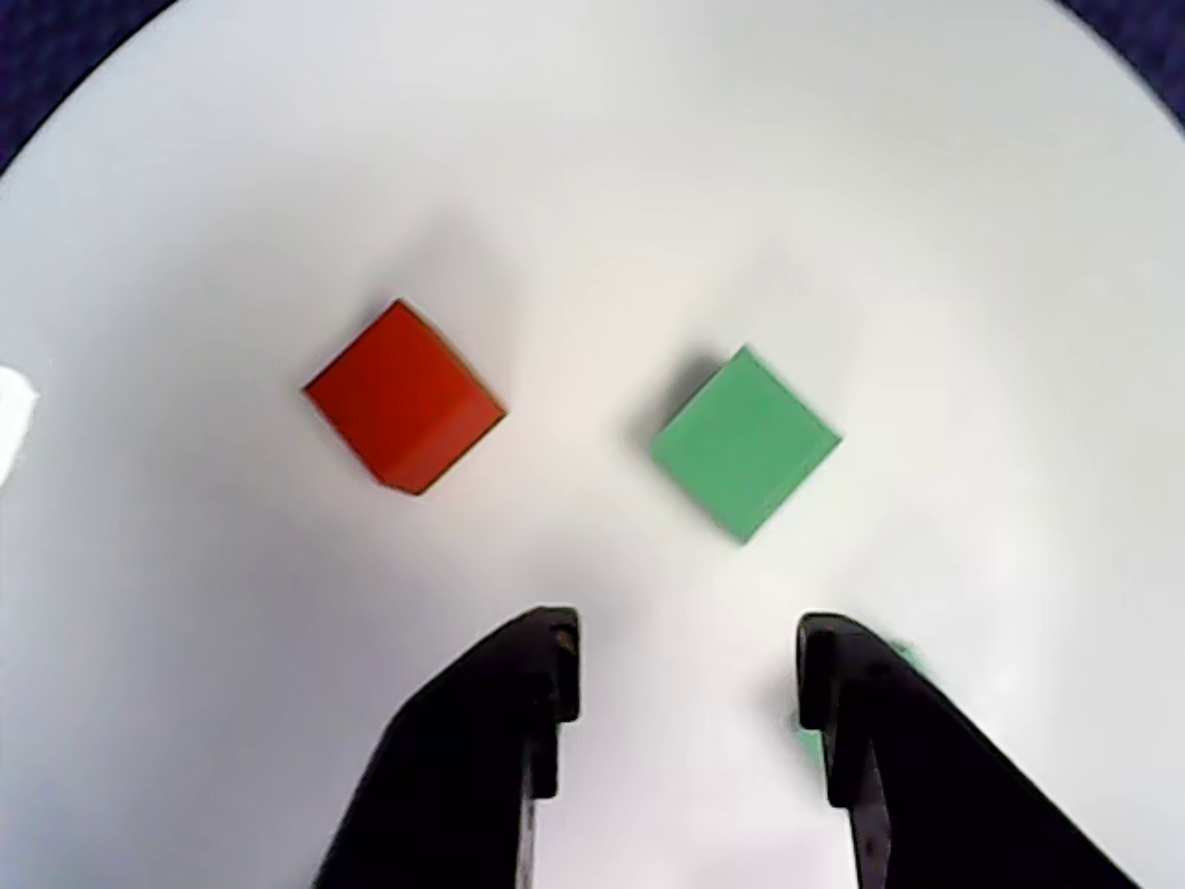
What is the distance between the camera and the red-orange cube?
155 millimeters
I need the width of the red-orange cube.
26 millimeters
